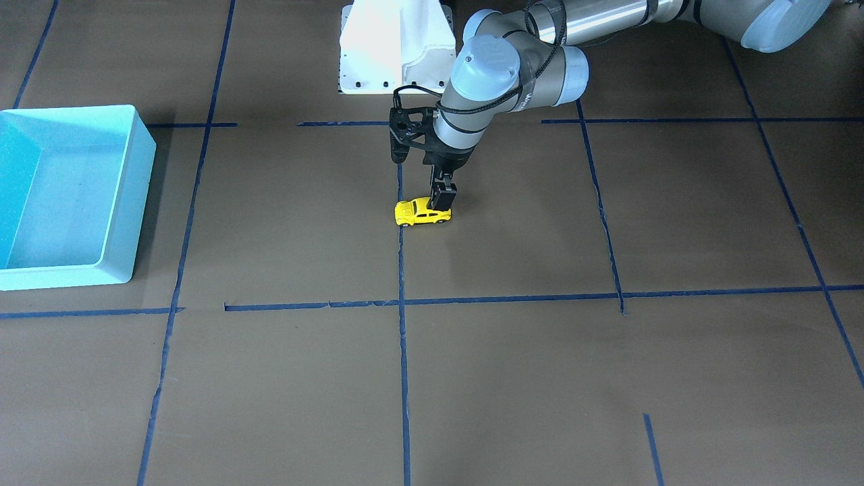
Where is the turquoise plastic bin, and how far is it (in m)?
(76, 183), 0.896 m
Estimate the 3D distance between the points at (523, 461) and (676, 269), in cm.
45.8
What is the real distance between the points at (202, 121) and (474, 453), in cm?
83.9
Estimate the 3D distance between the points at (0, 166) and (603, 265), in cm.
111.1
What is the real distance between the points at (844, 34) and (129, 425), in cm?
178.0
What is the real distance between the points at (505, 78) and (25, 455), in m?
0.891
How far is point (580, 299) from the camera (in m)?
0.850
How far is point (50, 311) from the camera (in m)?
0.798
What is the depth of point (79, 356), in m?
0.777
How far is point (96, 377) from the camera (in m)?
0.760
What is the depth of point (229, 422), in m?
0.744
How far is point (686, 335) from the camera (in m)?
0.834
